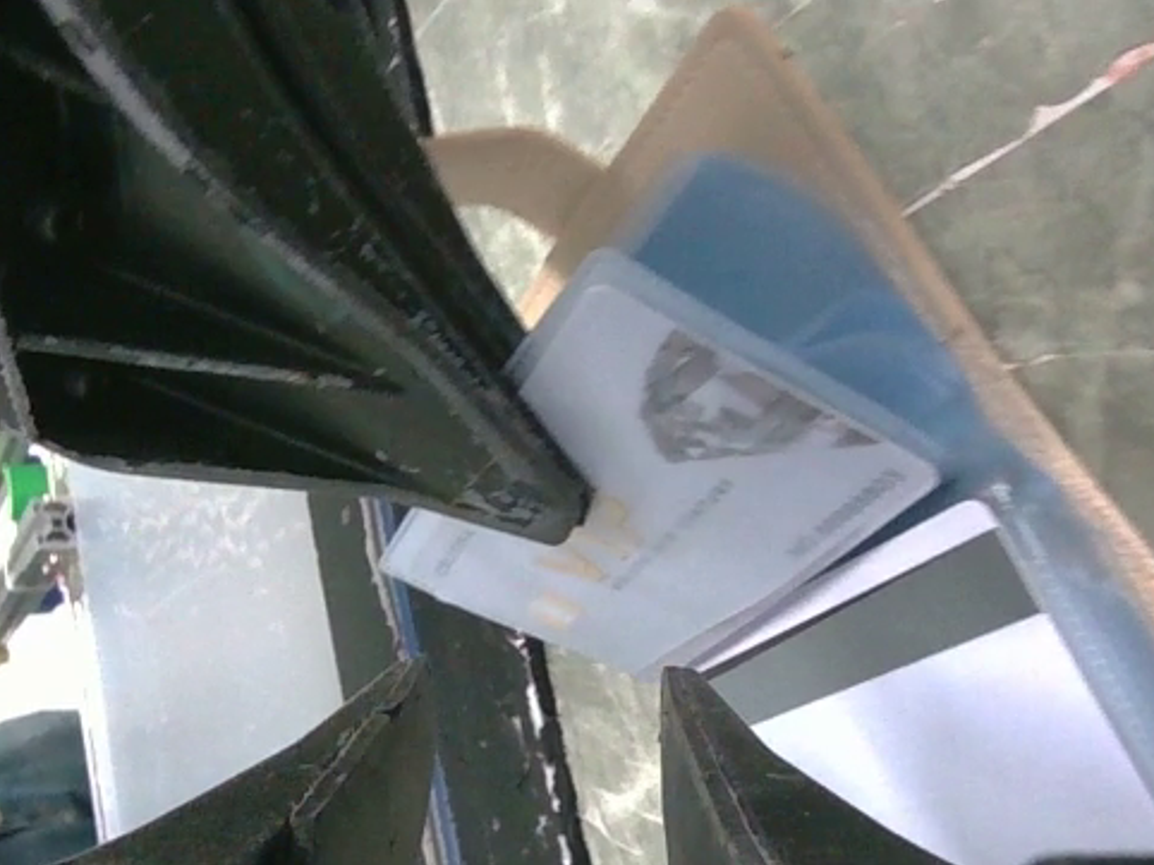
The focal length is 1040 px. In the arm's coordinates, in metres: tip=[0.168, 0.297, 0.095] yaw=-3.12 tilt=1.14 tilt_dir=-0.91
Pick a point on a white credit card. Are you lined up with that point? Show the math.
White credit card: pixel (750, 485)
Going straight down, the gripper lands at: (864, 645)
Gap right in the image ≈ 0.011 m (measured parallel to the ground, though from here the point appears left of the landing spot)
Gap up in the image ≈ 0.029 m
Image right, in the arm's axes = (cos(yaw), sin(yaw)) = (cos(-3.12), sin(-3.12)) = (-1.000, -0.022)
Image up, in the arm's axes = (-sin(yaw), cos(yaw)) = (0.022, -1.000)
Move = gap right × image right + gap up × image up = 0.011 × (-1.000, -0.022) + 0.029 × (0.022, -1.000) = (-0.010, -0.029) m
Goal = tip + move = (0.168, 0.297) + (-0.010, -0.029) = (0.158, 0.268) m
Length of the move = √((-0.010)² + (-0.029)²) = 0.031 m
Lined up (within 0.02 m)? 0.031 ≥ 0.02, so no
